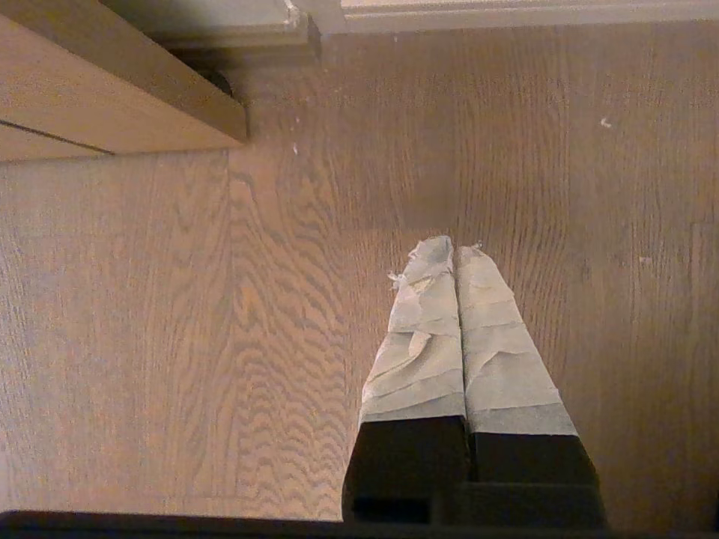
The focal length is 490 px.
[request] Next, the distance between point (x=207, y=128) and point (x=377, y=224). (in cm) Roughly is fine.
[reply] 20 centimeters
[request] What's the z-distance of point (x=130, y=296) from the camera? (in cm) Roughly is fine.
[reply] 60 centimeters
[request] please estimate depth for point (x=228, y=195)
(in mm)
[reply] 575 millimeters
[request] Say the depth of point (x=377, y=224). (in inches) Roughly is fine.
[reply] 22 inches
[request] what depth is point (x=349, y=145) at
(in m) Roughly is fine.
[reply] 0.55 meters
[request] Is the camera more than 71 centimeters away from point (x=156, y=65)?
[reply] no
